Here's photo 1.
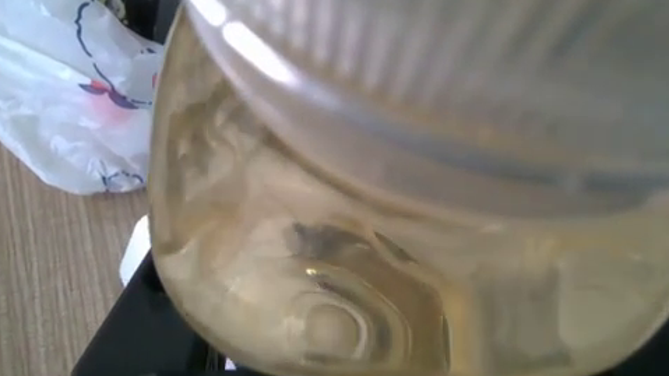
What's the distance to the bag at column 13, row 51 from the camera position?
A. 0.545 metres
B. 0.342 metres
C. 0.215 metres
C.
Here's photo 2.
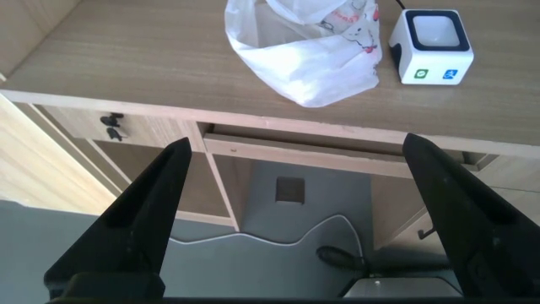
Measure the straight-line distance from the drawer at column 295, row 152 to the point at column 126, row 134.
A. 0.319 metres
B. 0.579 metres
A.
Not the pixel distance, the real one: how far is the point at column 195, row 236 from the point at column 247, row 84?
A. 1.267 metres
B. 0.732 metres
B.
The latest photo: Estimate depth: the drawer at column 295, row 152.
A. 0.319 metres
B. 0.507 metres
B.
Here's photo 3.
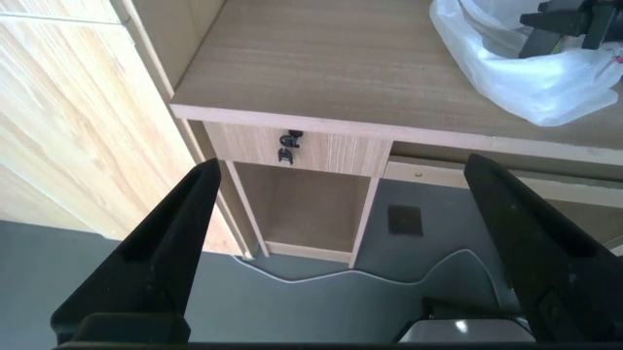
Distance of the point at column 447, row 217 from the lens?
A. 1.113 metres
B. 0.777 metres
A.
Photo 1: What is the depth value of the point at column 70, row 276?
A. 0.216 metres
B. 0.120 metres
A.
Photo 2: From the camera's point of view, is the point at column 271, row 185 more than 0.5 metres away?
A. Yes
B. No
A.
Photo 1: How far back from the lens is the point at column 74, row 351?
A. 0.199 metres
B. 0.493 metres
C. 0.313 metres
A.
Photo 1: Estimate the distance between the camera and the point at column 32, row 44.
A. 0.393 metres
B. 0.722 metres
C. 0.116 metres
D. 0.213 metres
D.
